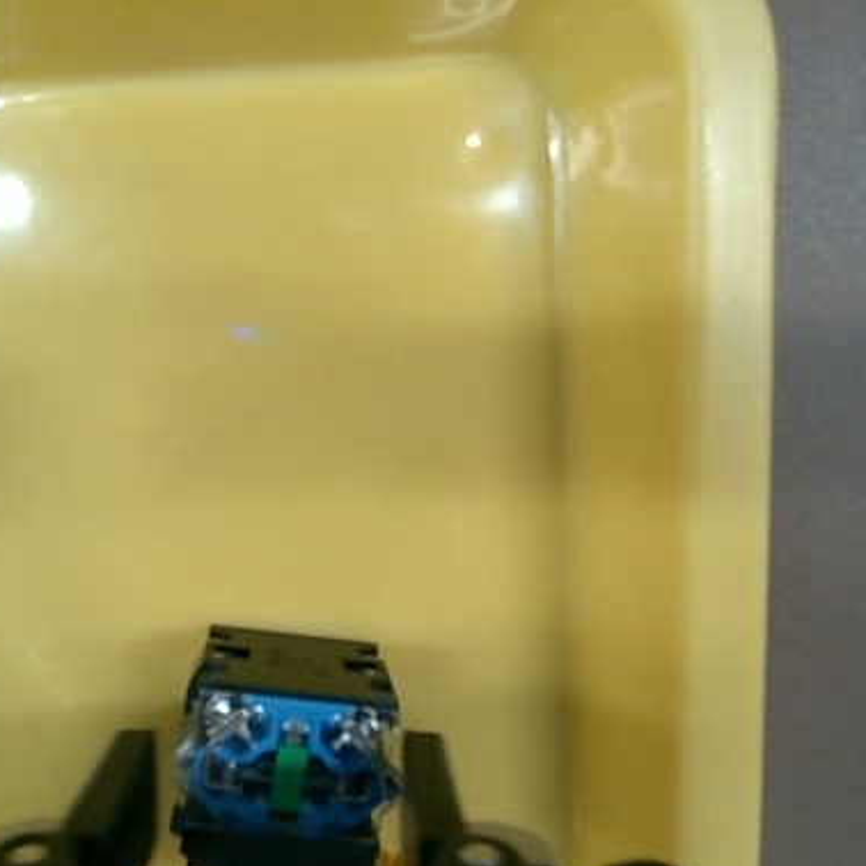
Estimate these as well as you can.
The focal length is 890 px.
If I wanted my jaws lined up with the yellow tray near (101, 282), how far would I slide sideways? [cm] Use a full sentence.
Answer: The arm's lateral step to align the jaws with the yellow tray is 3.1 cm to the left.
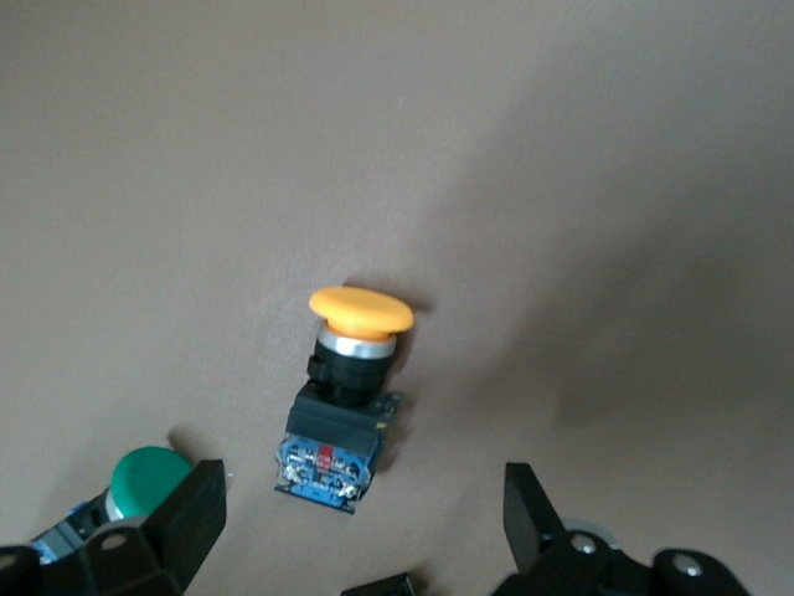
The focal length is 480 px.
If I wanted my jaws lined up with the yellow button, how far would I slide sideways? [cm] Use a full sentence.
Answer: The arm's lateral step to align the jaws with the yellow button is 0.3 cm to the left.
